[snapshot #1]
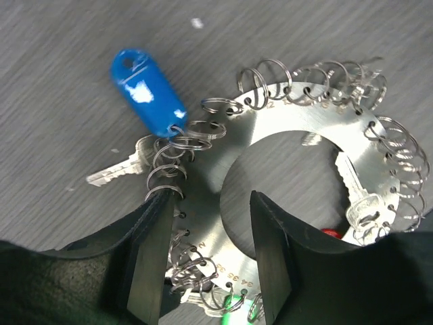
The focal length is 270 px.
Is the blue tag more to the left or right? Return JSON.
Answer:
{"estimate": "left"}
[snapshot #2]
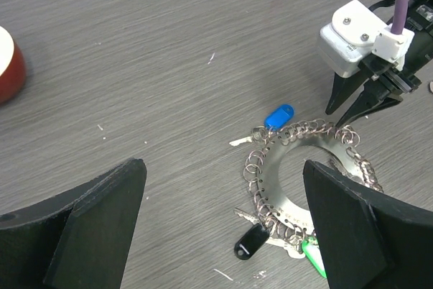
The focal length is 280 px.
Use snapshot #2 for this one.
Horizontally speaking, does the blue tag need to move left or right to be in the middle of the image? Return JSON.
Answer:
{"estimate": "left"}
